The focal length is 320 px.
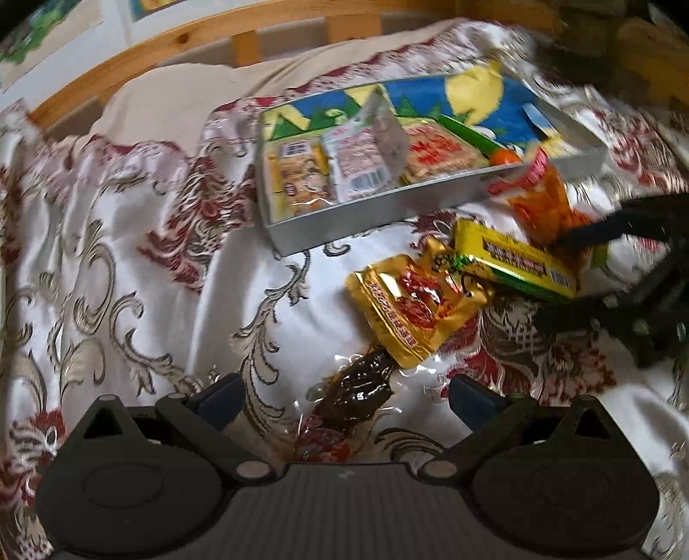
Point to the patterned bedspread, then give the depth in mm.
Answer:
(129,259), 207 mm

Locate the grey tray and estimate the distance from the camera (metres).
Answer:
(388, 216), 0.242 metres

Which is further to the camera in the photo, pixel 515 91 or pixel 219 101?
pixel 219 101

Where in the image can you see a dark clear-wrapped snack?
(362, 388)

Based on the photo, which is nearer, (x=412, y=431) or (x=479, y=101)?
(x=412, y=431)

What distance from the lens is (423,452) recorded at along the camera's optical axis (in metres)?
0.152

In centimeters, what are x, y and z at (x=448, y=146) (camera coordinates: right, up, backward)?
(9.5, 14.5, -26.7)

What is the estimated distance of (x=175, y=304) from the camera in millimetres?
201

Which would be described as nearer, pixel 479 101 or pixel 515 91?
pixel 515 91

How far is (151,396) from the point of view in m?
0.147

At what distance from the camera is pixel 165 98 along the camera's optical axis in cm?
35.5

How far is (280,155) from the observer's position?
287 mm

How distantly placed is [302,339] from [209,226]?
15.1 cm

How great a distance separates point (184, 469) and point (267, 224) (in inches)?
7.94

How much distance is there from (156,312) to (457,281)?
0.202 m

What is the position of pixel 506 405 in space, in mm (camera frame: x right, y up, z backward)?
(51, -34, -90)

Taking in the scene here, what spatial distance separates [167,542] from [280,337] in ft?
0.527

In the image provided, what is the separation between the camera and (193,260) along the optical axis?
0.245 m

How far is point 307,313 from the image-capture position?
0.667 feet

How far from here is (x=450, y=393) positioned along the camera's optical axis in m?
0.133
